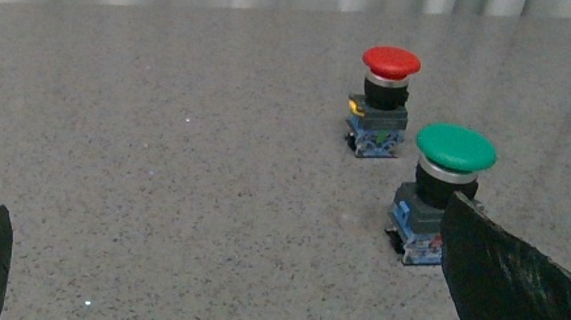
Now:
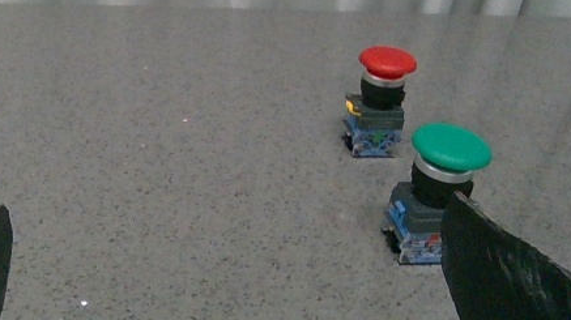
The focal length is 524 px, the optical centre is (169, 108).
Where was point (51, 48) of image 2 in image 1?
[53, 48]
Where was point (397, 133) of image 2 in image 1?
[401, 134]
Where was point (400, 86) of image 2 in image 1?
[403, 87]
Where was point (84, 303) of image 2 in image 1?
[87, 303]
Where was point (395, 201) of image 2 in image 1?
[399, 202]
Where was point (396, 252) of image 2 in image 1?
[400, 253]
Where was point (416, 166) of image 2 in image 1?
[420, 166]
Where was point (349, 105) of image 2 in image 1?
[352, 105]
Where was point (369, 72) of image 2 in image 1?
[372, 72]
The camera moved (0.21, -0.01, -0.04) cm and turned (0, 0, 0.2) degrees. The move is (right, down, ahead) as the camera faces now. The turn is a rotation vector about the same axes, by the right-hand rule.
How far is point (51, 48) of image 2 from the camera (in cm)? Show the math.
Match in image 1: (53, 48)
Lens distortion: small
Without the rotation = (53, 48) rotated by (0, 0, -0.2) degrees = (53, 48)
Disparity in x = 53 − 51 = 2 px, too small to triangulate
Depth by eye ≈ 56.1 cm
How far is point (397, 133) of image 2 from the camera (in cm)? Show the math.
Match in image 1: (401, 134)
Lens distortion: small
Without the rotation = (401, 134) rotated by (0, 0, -0.2) degrees = (401, 133)
Disparity in x = 401 − 397 = 4 px, too small to triangulate
Depth by eye ≈ 37.6 cm
